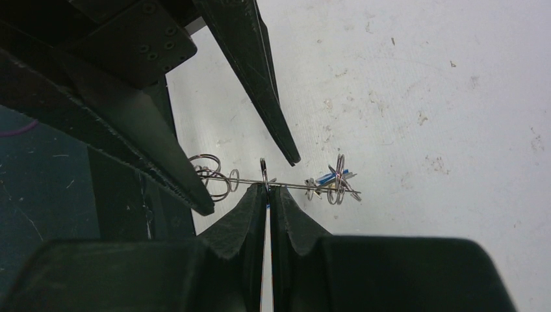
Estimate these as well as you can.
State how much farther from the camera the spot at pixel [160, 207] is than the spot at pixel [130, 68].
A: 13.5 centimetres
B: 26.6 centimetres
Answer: B: 26.6 centimetres
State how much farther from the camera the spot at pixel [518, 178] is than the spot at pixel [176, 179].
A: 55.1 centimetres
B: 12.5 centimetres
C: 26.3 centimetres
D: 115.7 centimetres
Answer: C: 26.3 centimetres
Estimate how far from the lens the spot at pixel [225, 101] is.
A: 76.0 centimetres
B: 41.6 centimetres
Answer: B: 41.6 centimetres
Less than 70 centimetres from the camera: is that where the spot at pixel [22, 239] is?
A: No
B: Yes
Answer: B: Yes
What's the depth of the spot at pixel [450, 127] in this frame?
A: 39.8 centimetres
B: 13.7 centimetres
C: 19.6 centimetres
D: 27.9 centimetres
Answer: A: 39.8 centimetres
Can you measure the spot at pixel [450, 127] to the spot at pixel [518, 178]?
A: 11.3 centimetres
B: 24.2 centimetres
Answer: A: 11.3 centimetres
